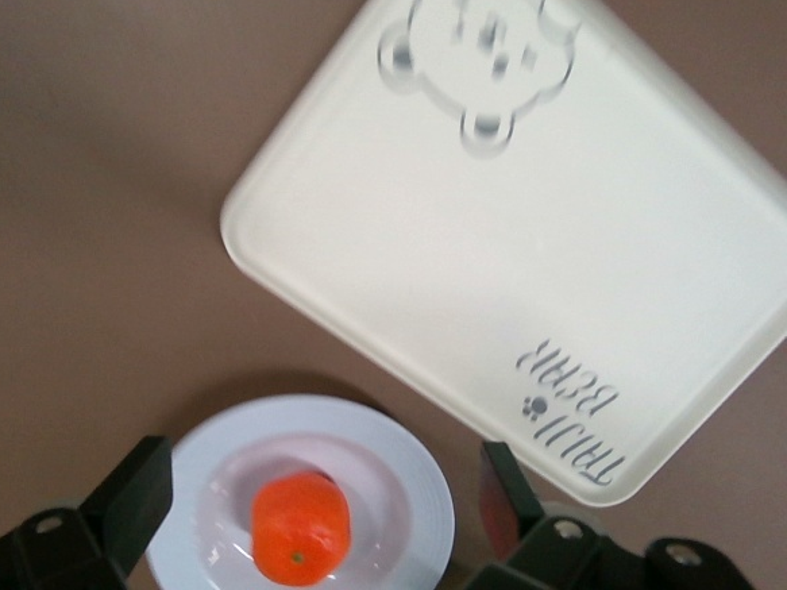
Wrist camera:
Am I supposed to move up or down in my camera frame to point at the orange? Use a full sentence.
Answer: Pointing the TCP at the orange means moving it in the image down.
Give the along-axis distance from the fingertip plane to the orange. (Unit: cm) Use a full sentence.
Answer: Along where the gripper points, the separation between its tips and the orange is 17.3 centimeters.
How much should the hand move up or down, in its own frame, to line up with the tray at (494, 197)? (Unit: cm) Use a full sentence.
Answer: The vertical component of the tray at (494, 197)'s offset from the gripper axis, in the wrist image, is 9.5 centimeters up.
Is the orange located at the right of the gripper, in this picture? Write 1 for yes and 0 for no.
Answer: 0
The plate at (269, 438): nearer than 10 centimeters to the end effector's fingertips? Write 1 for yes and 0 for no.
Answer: 0
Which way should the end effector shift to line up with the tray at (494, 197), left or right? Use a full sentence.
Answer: Relative to my fingers, the tray at (494, 197) is on my right.
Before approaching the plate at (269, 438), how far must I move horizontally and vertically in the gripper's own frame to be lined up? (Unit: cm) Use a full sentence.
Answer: To line the gripper up with the plate at (269, 438) in its own frame, it should move 5.3 centimeters left and 7.1 centimeters down.
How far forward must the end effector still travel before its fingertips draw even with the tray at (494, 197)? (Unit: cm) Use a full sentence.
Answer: The axial distance from the jaws to the tray at (494, 197) is 19.6 centimeters.
